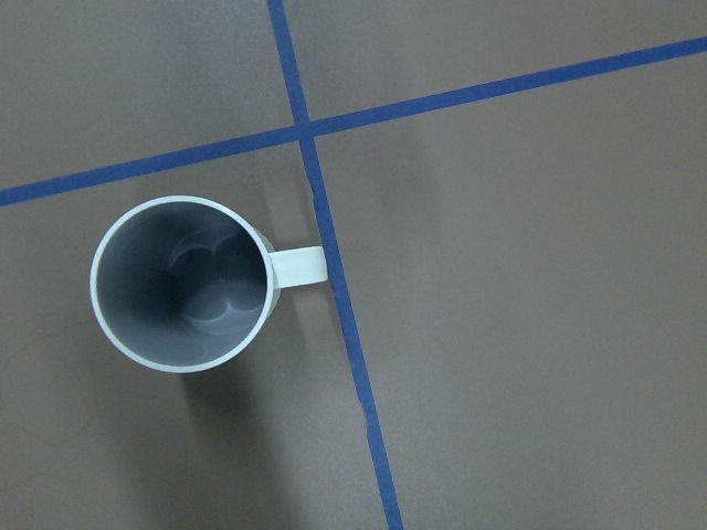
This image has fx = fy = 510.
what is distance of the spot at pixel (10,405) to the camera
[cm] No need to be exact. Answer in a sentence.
The camera is separated from the spot at pixel (10,405) by 33 cm.
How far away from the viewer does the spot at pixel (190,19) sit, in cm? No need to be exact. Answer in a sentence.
By my estimate, the spot at pixel (190,19) is 33 cm from the camera.
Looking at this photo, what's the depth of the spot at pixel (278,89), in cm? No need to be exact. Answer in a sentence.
The estimated depth of the spot at pixel (278,89) from the camera is 33 cm.
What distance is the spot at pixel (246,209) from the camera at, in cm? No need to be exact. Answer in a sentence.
Along the camera's viewing axis, the spot at pixel (246,209) is 33 cm out.
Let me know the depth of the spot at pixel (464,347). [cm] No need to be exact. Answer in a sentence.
The depth at the spot at pixel (464,347) is 34 cm.
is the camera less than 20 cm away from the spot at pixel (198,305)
no
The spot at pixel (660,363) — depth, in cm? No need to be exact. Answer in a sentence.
From the viewpoint of this photo, the spot at pixel (660,363) is 35 cm away.
